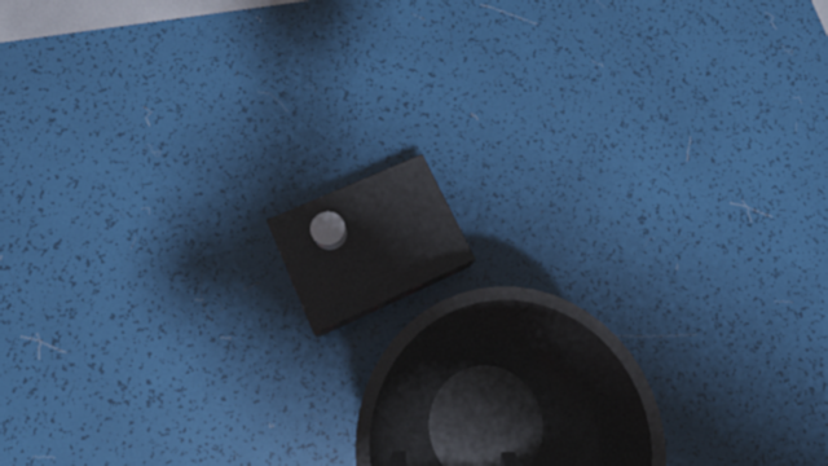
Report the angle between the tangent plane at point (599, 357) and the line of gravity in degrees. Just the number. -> 9
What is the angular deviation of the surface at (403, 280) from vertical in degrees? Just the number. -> 90
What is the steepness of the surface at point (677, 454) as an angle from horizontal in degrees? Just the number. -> 0
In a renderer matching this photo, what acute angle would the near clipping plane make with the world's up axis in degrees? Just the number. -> 76
